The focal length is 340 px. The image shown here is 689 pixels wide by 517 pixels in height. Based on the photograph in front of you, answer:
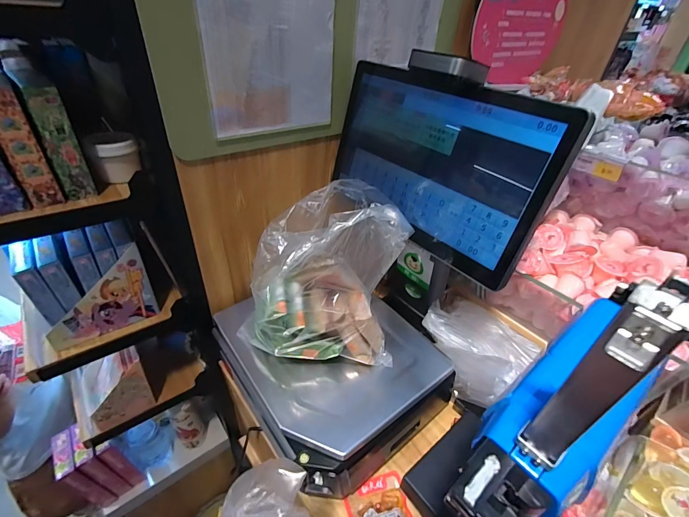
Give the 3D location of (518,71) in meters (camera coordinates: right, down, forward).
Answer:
(0.450, -0.483, 0.883)

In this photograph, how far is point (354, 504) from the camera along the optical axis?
21.66 inches

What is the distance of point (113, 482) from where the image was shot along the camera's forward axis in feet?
2.622

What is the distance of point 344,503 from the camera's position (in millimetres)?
551

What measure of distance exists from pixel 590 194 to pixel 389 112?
41.3cm

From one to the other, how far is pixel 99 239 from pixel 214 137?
25.7 centimetres

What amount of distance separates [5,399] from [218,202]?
2.004ft

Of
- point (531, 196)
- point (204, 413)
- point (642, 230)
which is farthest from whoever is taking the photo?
point (204, 413)

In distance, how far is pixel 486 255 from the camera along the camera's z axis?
0.473m

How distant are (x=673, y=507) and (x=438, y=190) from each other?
19.44 inches

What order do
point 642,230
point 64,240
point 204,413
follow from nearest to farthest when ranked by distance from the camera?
point 64,240 → point 642,230 → point 204,413

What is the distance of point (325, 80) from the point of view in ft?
1.903

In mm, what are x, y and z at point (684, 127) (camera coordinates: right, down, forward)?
(712, -275, 716)

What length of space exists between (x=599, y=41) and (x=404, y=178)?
45.08 inches

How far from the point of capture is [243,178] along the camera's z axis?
1.907 feet

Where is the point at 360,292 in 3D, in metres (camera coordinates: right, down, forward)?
(0.029, 0.059, 0.599)

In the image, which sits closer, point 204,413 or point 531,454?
point 531,454

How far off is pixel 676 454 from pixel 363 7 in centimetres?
81.3

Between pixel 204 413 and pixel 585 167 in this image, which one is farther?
pixel 204 413

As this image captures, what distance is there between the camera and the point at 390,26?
0.610 m

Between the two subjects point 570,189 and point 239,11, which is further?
point 570,189

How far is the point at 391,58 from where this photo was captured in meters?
0.645

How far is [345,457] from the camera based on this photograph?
1.561 feet
